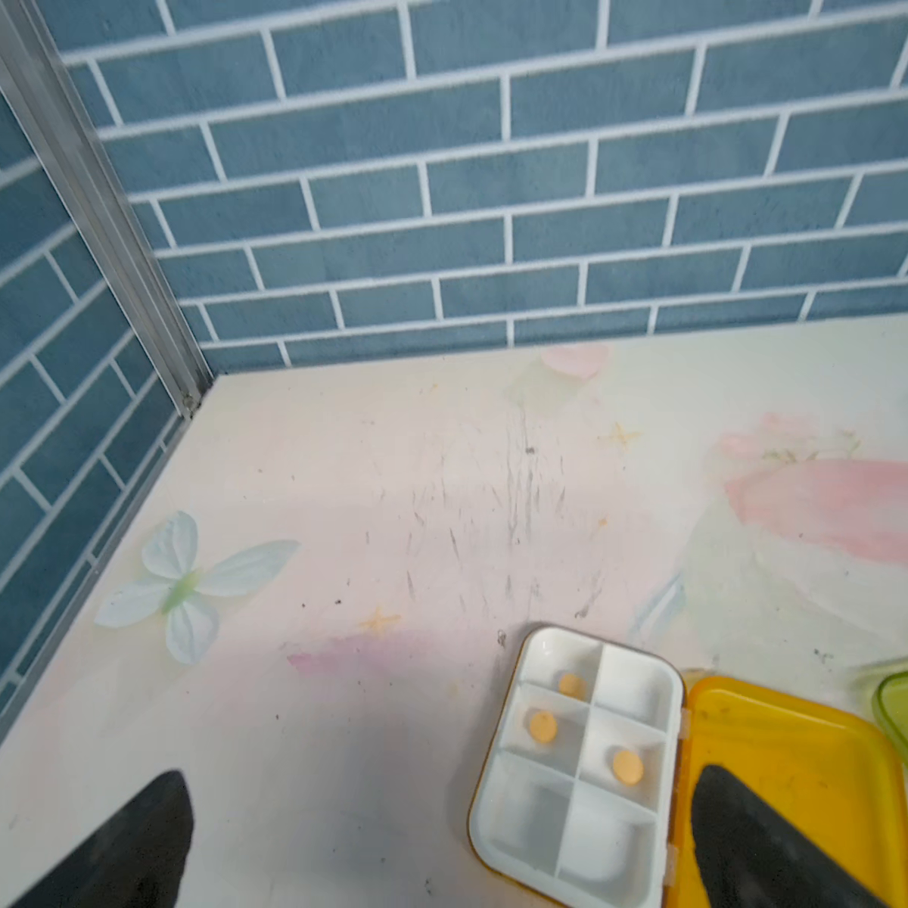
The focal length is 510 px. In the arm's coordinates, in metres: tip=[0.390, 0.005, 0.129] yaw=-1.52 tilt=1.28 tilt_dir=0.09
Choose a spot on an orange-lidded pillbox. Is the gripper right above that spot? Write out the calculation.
Orange-lidded pillbox: at (583, 769)
Going straight down, the gripper lands at: (477, 906)
Error right in the image ≈ 0.045 m
Error up in the image ≈ 0.040 m
Image right, in the arm's axes = (cos(yaw), sin(yaw)) = (cos(-1.52), sin(-1.52)) = (0.051, -0.999)
Image up, in the arm's axes = (-sin(yaw), cos(yaw)) = (0.999, 0.051)
Move = error right * image right + error up * image up = 0.045 * (0.051, -0.999) + 0.040 * (0.999, 0.051) = (0.042, -0.043) m
Goal = tip + move = (0.390, 0.005) + (0.042, -0.043) = (0.432, -0.038) m
Distance to move = sqrt(0.042^2 + (-0.043)^2) = 0.060 m
Lined up (within 0.02 m)? 0.060 >= 0.02, so no
